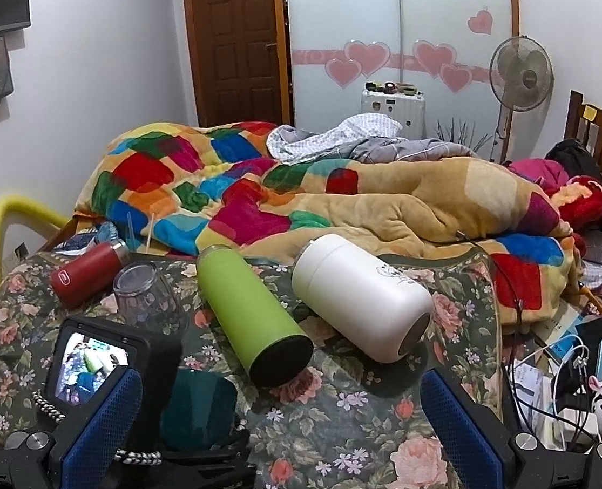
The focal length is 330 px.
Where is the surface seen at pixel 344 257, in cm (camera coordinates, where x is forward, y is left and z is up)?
(32.6, -4.3, -1.2)

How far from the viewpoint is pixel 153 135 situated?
0.945 meters

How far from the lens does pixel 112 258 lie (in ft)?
1.366

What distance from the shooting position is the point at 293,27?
181.6 centimetres

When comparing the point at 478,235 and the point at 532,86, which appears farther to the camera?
the point at 532,86

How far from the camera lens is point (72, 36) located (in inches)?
48.95

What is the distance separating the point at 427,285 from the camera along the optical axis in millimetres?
440

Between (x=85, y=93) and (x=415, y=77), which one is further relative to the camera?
(x=415, y=77)

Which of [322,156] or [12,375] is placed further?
[322,156]

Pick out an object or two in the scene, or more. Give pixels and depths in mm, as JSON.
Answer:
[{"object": "heaped quilt", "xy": [289, 190], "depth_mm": 854}]

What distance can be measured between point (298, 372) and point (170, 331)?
14.7 centimetres

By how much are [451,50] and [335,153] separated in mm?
1562

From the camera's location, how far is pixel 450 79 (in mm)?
1824

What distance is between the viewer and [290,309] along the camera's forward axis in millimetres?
385

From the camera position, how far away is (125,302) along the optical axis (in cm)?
30.2

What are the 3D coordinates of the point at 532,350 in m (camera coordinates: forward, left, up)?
(0.500, -0.447, -0.187)

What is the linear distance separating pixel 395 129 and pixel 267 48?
1879mm

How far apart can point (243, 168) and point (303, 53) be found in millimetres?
1420
